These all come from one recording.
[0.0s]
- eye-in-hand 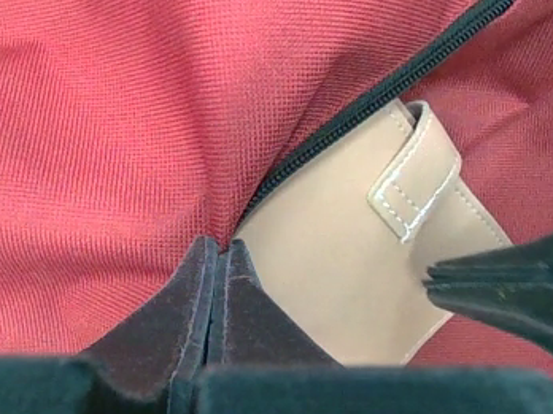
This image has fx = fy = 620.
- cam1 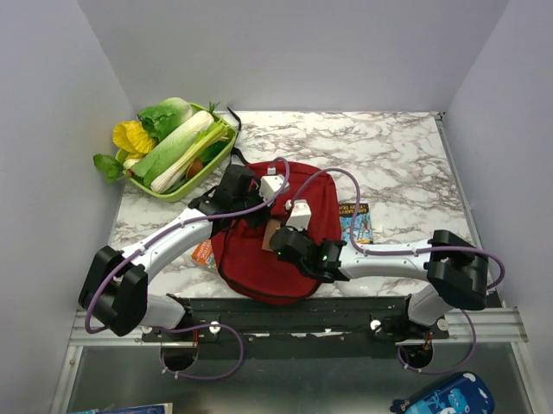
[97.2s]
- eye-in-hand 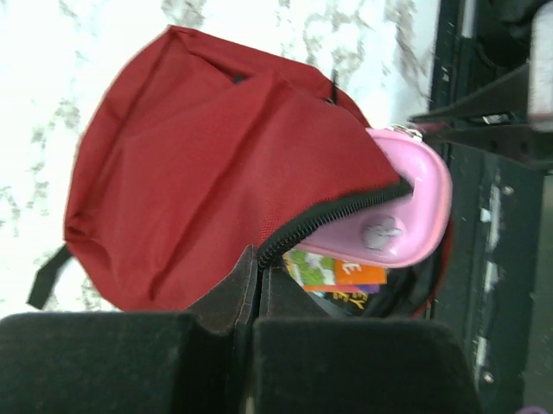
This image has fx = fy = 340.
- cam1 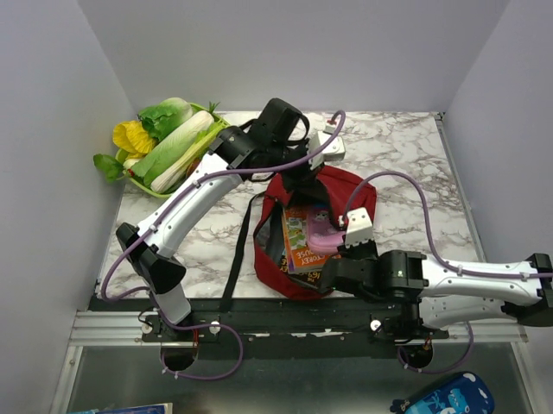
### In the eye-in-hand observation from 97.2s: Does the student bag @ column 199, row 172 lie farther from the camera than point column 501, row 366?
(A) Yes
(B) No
B

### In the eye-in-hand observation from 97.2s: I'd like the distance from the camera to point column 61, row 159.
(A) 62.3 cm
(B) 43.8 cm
B

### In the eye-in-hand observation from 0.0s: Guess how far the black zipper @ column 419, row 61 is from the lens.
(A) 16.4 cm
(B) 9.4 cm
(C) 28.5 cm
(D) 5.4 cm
A

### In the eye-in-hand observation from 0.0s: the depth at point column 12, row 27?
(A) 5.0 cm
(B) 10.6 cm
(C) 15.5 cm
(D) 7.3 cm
C

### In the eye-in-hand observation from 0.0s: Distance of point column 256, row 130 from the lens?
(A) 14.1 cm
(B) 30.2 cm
A

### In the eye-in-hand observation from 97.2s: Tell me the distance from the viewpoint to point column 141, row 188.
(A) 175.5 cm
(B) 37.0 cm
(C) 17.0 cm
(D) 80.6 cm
B

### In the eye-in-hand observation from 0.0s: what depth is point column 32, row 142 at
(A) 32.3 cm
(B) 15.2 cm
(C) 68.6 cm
B

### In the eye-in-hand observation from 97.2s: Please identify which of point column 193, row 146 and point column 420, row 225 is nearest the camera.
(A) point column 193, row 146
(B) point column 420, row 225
B

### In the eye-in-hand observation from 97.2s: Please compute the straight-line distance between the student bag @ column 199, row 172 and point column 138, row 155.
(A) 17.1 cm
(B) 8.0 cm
B

